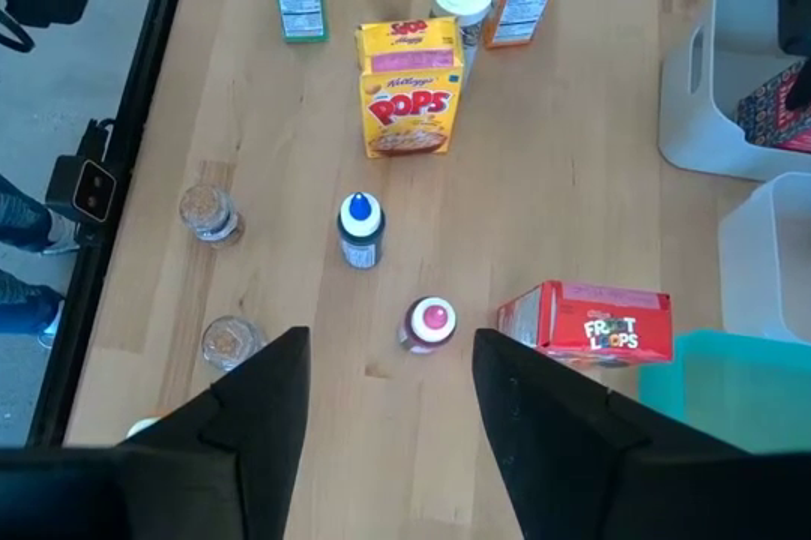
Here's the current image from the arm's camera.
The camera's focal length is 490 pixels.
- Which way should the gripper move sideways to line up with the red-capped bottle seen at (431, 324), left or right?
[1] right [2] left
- 1
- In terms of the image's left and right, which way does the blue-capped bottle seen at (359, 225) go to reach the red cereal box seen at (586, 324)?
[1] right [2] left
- 1
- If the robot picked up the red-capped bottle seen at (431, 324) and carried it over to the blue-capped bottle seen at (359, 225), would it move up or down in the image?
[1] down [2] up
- 2
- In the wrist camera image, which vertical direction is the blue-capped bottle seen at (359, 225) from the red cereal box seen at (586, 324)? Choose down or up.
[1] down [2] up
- 2
